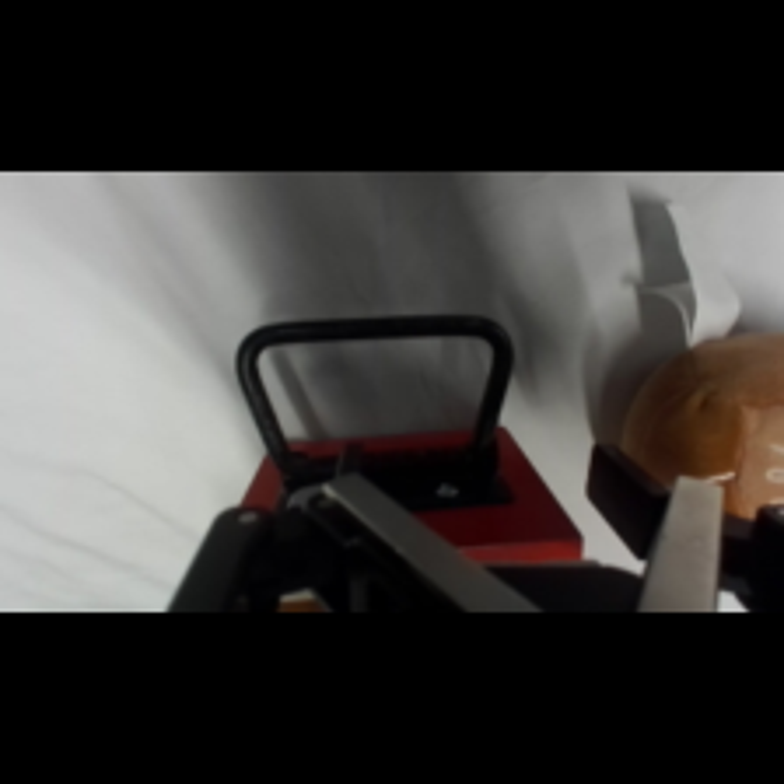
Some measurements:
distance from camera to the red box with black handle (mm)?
Approx. 160 millimeters
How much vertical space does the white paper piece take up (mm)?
Approx. 28 millimeters
